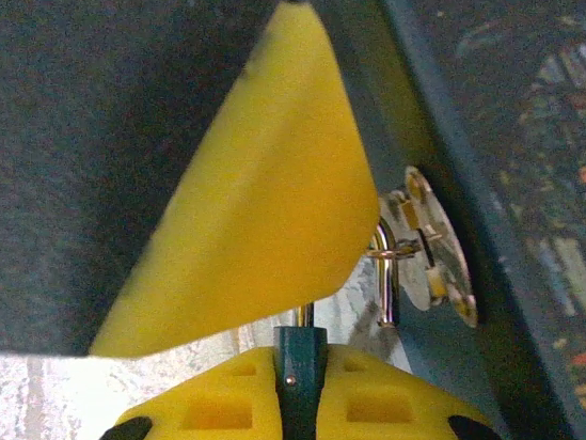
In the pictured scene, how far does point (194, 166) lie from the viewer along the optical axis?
1.36 inches

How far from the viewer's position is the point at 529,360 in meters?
0.05

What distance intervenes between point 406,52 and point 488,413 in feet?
0.19

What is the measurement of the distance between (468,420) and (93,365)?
0.10m

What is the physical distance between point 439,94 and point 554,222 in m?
0.02

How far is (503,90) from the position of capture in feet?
0.16

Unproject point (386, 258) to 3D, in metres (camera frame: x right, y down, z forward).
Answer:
(0.018, 0.007, 0.079)

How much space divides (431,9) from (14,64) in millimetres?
45

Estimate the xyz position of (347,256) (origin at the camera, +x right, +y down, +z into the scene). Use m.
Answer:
(0.008, 0.005, 0.058)

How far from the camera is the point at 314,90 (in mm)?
37

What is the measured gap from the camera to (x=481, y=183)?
0.156 ft

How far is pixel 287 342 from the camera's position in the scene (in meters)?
0.08

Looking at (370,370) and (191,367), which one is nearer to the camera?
(370,370)

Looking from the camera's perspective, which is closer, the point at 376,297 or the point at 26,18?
the point at 26,18

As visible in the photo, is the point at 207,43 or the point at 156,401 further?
the point at 156,401

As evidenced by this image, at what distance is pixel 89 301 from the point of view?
34mm

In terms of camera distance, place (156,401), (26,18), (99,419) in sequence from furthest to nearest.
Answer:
(99,419)
(156,401)
(26,18)

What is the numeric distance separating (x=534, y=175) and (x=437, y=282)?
2.5 cm

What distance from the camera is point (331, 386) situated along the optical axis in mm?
73

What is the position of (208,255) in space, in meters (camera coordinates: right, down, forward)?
(-0.008, 0.003, 0.038)

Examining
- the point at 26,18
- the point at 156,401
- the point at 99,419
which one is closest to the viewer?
the point at 26,18

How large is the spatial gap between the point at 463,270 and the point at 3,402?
0.12 metres

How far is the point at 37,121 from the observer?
0.03m
